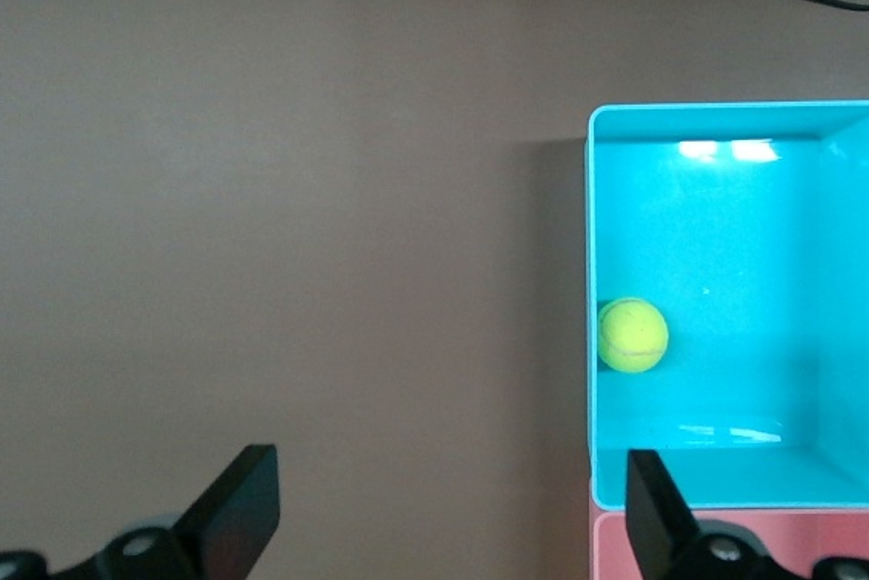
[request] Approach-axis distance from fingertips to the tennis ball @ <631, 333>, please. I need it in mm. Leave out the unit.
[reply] 331
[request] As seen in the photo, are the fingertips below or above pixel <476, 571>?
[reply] above
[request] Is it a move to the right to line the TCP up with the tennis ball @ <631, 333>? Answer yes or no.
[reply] yes
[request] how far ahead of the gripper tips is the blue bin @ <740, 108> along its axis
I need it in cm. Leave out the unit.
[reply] 30.4
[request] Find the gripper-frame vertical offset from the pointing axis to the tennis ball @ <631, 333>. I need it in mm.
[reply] 52 down
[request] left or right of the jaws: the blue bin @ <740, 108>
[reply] right
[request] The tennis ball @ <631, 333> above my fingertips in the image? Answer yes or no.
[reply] yes
